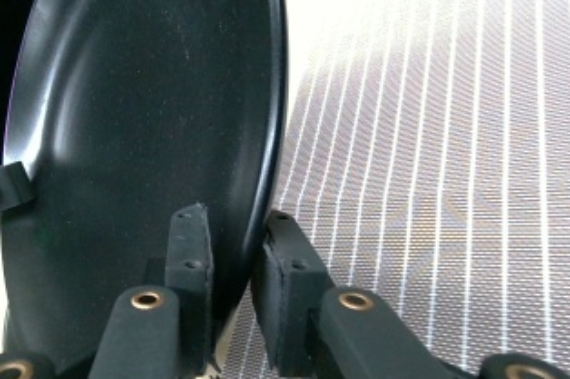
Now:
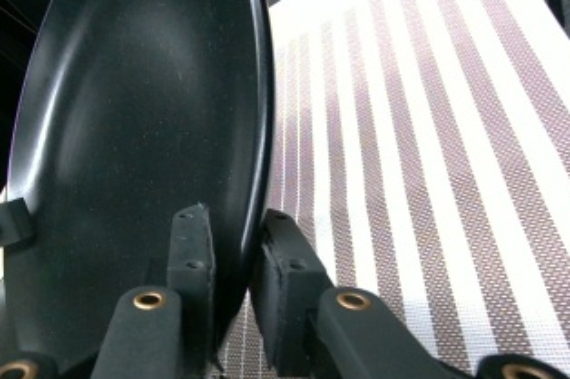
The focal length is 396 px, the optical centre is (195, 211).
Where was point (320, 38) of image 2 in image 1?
out of view
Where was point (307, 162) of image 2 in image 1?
[562, 95]
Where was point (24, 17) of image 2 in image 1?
out of view
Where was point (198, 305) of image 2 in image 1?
on the gripper
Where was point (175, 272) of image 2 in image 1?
on the gripper
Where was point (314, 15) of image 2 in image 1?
out of view
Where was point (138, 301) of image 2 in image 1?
on the gripper
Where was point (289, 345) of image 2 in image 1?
on the gripper
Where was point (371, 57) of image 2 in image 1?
out of view
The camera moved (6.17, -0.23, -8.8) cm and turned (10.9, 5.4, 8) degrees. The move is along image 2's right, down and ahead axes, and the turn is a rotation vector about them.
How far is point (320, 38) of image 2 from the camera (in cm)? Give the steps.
Match in image 1: out of view, so can't triangulate
Estimated depth ≈ 36.5 cm
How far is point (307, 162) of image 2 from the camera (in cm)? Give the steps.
Match in image 1: (562, 95)
Lens distortion: small
Without the rotation = (562, 95) rotated by (-10.9, -5.4, -8) degrees = (472, 137)
Disparity in x = 472 - 307 = 165 px
Pixels from centre = 472 - 195 = 277 px
Depth = (focal length · move right - pixels from centre · move ahead) / disparity = (396 · 6.17 - 277 · (-8.8)) / 165 = (2443.32 - (-2437.6)) / 165 = 4880.92 / 165 = 29.6 cm
